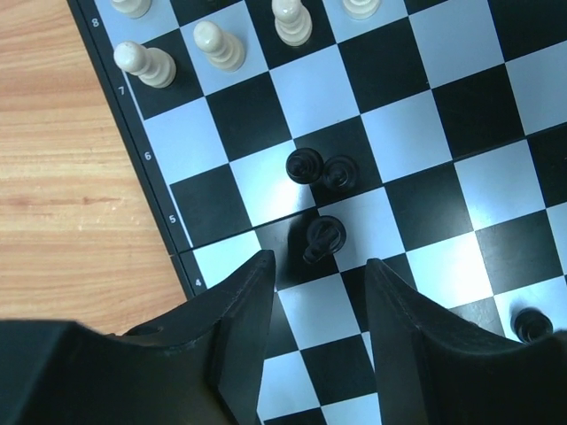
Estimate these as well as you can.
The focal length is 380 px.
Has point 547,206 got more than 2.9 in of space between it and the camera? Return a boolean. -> true
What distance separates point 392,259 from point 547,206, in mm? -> My estimate is 71 mm.
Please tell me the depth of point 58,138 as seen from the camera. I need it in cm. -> The depth is 21.1 cm.
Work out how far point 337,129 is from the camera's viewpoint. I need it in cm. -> It's roughly 16.7 cm from the lens.
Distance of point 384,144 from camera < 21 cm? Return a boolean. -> true
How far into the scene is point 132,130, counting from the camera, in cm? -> Somewhere near 18.6 cm.
